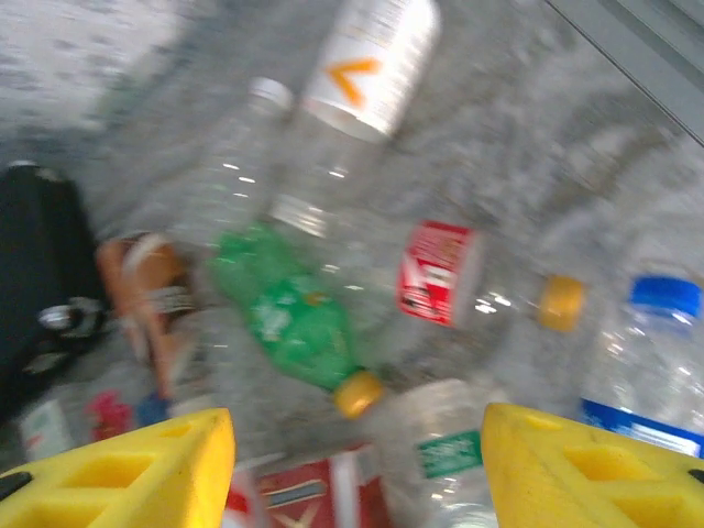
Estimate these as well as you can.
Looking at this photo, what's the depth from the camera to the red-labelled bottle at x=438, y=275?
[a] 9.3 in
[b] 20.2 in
[a]
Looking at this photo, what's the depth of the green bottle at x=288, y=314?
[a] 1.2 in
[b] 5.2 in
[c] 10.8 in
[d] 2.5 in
[c]
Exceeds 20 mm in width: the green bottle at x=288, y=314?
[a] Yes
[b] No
[a]
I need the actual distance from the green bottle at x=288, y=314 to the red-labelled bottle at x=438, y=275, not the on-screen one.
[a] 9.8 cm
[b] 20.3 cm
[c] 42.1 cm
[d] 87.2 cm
[a]
